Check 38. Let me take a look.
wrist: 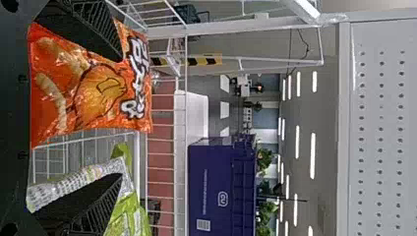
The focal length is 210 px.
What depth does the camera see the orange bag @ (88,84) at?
Around 206 millimetres.
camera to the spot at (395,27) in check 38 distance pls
Estimated at 311 millimetres.
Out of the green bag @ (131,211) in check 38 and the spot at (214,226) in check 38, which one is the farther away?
The spot at (214,226) in check 38 is farther.
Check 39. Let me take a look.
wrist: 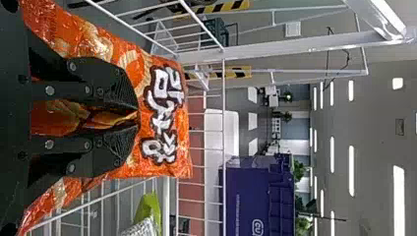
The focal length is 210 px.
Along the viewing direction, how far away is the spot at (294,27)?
Estimated at 1767 millimetres.
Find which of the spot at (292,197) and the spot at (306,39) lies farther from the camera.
The spot at (292,197), I'd say.
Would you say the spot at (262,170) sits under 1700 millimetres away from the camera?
yes
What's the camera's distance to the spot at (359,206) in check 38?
326 millimetres or so.
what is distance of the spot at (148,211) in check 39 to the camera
252 millimetres or so.
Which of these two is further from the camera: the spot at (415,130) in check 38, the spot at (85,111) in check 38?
The spot at (415,130) in check 38 sits farther back.
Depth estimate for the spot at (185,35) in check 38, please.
Maybe 385 millimetres.
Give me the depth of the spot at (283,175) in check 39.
It's about 856 millimetres away.
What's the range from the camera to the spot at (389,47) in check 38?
Its depth is about 312 millimetres.
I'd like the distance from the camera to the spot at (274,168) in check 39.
Close to 893 millimetres.
